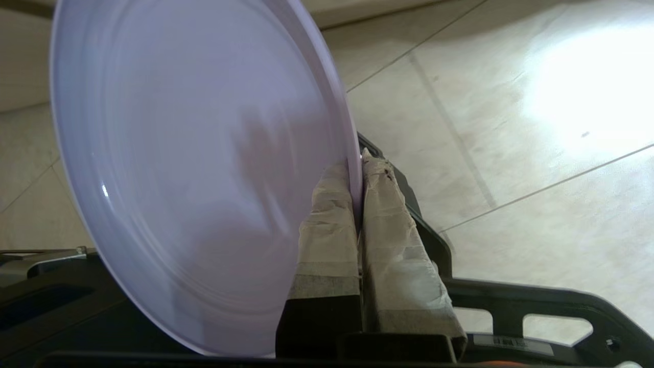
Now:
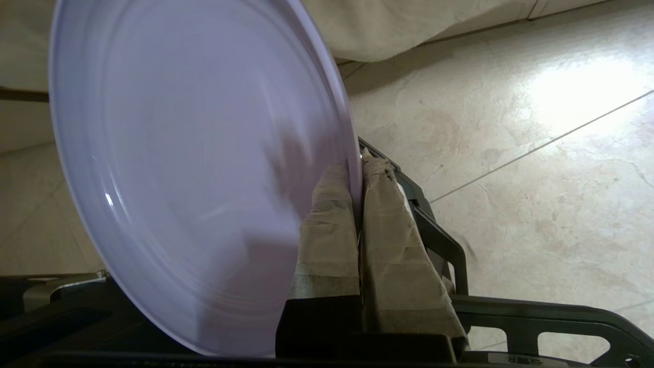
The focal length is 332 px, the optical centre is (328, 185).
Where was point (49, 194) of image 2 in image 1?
[48, 166]
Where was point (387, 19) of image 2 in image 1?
out of view
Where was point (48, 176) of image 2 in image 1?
[46, 144]
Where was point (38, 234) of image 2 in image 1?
[35, 213]
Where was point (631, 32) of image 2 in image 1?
out of view
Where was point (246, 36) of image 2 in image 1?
out of view
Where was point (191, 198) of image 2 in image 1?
out of view
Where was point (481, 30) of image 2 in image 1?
out of view
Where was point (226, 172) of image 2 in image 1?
out of view
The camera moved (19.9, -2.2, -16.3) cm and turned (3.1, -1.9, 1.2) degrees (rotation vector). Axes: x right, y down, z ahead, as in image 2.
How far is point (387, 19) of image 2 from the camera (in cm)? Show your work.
Match in image 1: out of view, so can't triangulate
Depth by eye ≈ 37.2 cm
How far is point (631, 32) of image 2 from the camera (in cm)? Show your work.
Match in image 1: out of view, so can't triangulate
Depth by eye ≈ 53.2 cm
